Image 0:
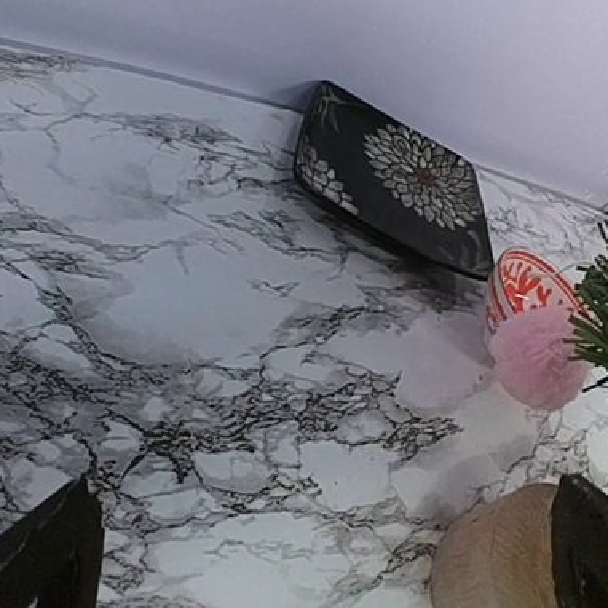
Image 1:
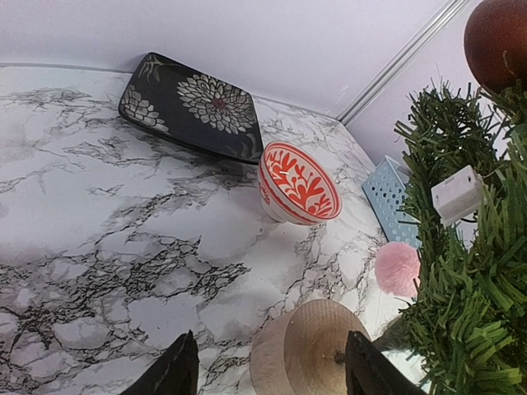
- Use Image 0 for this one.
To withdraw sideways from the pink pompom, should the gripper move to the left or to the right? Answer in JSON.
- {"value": "left"}
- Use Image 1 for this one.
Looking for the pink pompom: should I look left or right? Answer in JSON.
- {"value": "right"}
